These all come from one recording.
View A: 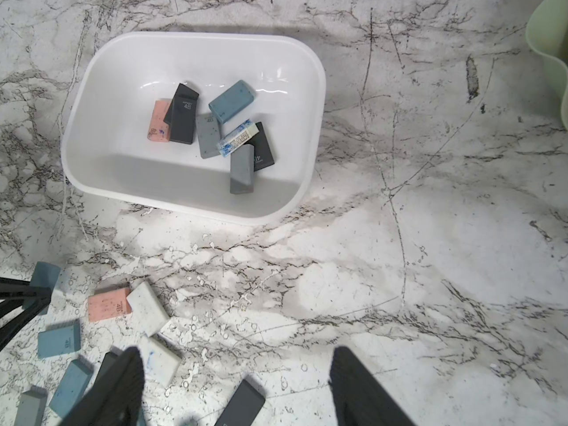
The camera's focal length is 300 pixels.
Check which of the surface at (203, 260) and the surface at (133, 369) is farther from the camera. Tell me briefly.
Farther: the surface at (203, 260)
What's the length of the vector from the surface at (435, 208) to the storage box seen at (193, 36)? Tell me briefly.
roughly 27.5 cm
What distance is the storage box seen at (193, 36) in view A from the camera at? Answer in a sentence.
The storage box seen at (193, 36) in view A sits about 27.5 cm away.
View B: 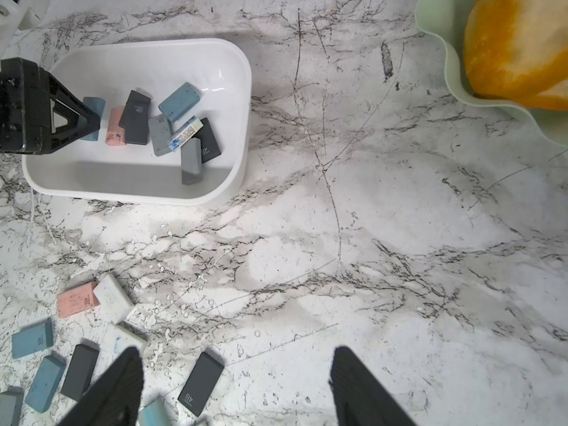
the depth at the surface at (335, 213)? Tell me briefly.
31.2 cm or so.
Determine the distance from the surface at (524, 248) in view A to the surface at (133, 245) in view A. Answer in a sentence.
It's about 36.6 cm.
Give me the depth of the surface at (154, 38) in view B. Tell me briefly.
Roughly 37.8 cm from the viewpoint.
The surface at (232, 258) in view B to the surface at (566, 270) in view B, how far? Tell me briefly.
roughly 28.8 cm
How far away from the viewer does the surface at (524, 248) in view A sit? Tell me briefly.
Around 28.6 cm.
